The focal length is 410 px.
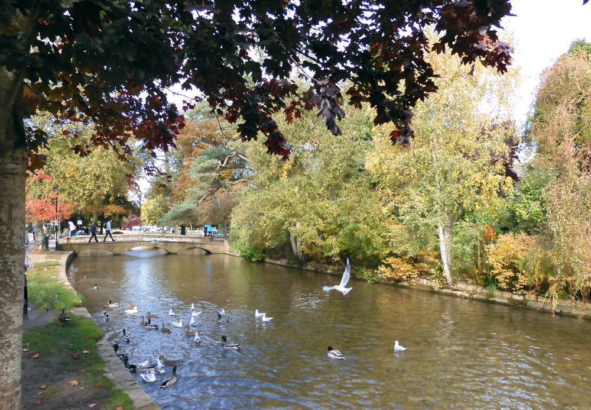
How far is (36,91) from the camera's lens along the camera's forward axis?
235 inches

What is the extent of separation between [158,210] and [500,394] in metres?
52.1

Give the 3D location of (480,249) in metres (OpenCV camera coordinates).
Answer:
(8.84, 2.12, 19.52)

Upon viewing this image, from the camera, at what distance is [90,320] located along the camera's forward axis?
460 inches

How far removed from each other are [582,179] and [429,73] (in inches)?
445

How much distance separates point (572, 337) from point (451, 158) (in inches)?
339

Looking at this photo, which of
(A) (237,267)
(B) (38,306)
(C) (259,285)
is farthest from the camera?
(A) (237,267)

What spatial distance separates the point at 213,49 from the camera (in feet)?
14.7

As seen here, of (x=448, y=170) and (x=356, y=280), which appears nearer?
(x=448, y=170)

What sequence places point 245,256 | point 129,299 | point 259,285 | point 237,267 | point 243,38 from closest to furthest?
1. point 243,38
2. point 129,299
3. point 259,285
4. point 237,267
5. point 245,256

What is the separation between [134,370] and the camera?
9484 millimetres

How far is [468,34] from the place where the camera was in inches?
179

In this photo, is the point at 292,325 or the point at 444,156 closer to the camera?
the point at 292,325

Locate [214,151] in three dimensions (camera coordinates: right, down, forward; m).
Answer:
(-8.17, -5.41, 41.09)

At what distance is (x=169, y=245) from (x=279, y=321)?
32.8 m

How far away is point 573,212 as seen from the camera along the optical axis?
530 inches

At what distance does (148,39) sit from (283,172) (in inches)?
913

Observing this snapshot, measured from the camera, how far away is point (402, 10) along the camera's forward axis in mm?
4633

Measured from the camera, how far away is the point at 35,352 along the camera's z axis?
8039mm

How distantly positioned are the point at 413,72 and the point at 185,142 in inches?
1855

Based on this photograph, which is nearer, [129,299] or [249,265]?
[129,299]

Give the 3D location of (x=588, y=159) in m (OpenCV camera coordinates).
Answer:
(9.95, -1.55, 13.89)

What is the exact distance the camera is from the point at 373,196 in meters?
23.0
